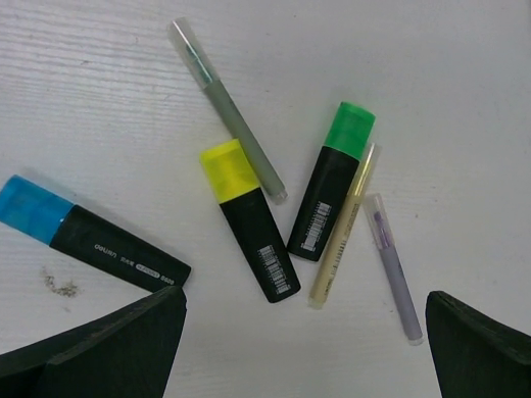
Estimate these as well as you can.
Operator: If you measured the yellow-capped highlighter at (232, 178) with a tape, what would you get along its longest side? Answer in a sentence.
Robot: The actual length of the yellow-capped highlighter at (232, 178) is close to 10.3 cm.
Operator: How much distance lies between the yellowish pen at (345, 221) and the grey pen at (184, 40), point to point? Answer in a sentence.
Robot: In the real scene, the yellowish pen at (345, 221) and the grey pen at (184, 40) are separated by 14.7 cm, point to point.
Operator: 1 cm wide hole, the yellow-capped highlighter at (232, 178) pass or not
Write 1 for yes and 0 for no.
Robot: 0
